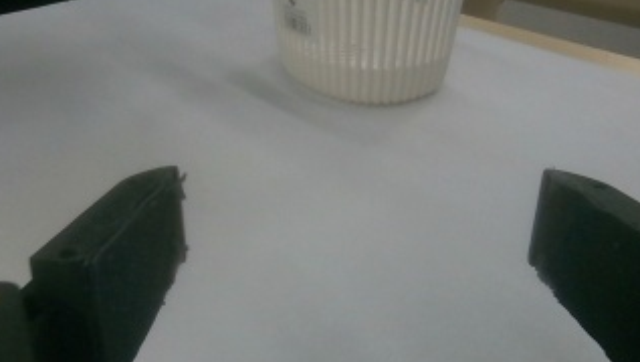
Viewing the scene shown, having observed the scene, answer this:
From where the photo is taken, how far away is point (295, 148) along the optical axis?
0.930 ft

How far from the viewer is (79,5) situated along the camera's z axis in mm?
494

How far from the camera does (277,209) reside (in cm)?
24.1

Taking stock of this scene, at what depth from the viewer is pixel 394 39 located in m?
0.29

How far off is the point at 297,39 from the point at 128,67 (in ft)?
0.52

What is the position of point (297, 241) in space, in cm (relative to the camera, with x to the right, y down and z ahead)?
(-1.1, 3.0, 22.3)

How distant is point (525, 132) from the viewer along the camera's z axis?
299 millimetres

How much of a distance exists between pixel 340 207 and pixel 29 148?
207 mm

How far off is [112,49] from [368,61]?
0.827 ft

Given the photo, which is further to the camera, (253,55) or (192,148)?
(253,55)

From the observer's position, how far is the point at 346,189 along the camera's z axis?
25.4cm

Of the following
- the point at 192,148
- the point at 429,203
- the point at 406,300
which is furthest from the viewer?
the point at 192,148

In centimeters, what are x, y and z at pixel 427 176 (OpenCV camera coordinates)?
(6.4, -0.3, 26.2)

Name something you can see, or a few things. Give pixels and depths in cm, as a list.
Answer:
- bare white worktop (324,221): 23.4 cm
- white slatted basket (368,7): 27.8 cm

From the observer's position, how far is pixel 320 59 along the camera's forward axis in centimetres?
31.1

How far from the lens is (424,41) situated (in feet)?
0.98

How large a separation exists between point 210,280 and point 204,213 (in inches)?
1.77

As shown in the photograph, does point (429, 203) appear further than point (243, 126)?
No
